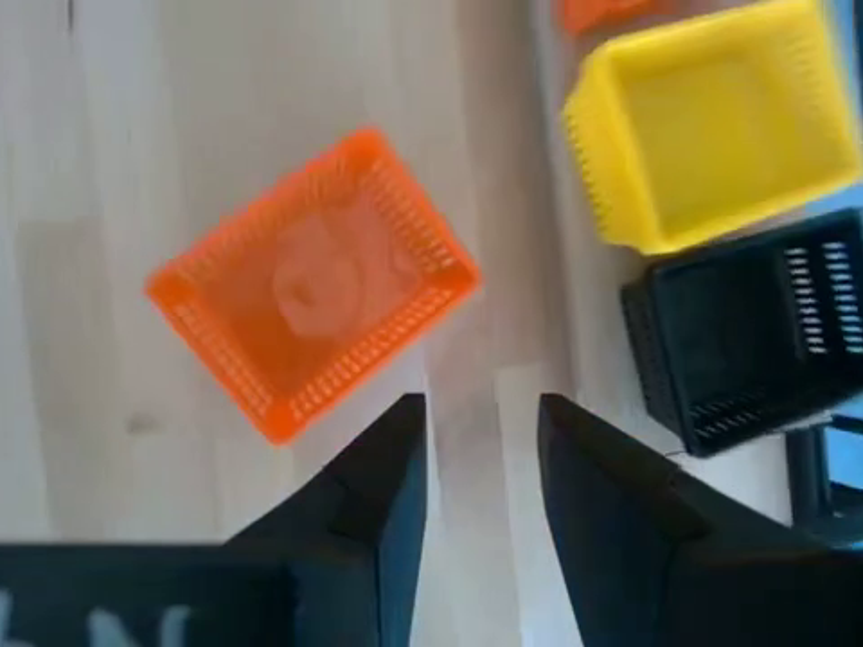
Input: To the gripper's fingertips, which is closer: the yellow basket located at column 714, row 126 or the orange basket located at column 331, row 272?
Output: the orange basket
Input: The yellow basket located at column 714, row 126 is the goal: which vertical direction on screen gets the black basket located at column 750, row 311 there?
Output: up
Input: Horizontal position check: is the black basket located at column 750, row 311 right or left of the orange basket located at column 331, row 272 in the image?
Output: right
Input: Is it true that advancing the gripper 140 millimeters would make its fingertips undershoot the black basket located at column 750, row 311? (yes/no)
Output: yes
